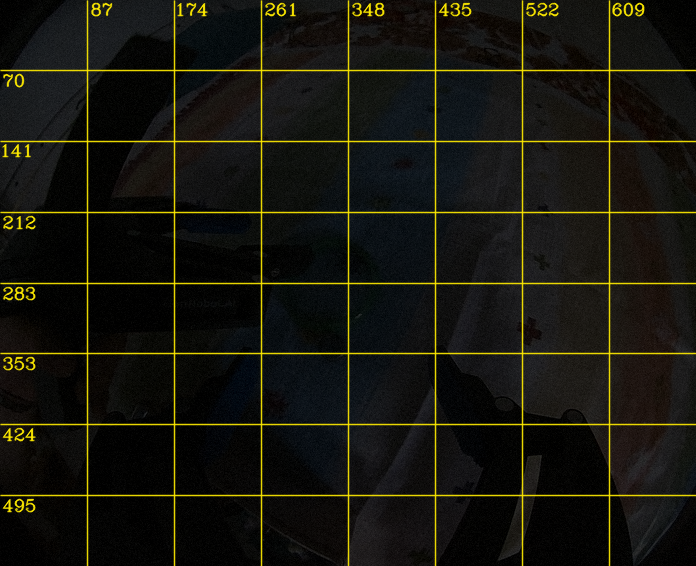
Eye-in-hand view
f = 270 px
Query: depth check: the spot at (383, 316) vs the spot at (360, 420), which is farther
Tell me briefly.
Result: The spot at (383, 316), by depth.
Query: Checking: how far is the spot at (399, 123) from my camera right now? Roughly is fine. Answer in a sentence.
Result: Its depth is about 26 centimeters.
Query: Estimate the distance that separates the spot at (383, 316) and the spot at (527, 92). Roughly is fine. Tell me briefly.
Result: roughly 44 centimeters
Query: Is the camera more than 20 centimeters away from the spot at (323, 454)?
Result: nope
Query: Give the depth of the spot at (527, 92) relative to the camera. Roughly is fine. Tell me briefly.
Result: About 27 centimeters.
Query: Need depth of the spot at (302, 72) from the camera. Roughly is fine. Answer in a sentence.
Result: I'd estimate 36 centimeters.
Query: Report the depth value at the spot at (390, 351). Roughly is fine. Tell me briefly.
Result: 17 centimeters, roughly.
